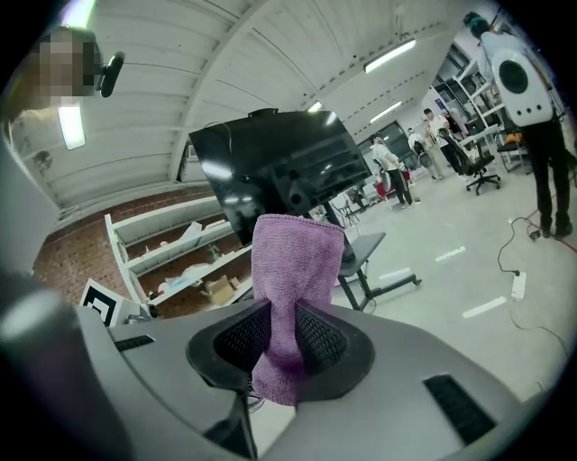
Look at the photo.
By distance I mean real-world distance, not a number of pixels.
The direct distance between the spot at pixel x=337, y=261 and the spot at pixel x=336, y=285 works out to 178.0 centimeters.
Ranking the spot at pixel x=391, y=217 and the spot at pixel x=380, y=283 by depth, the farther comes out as the spot at pixel x=391, y=217.
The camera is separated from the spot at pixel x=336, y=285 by 164.5 centimeters.
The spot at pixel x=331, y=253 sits 11.8 centimeters from the camera.
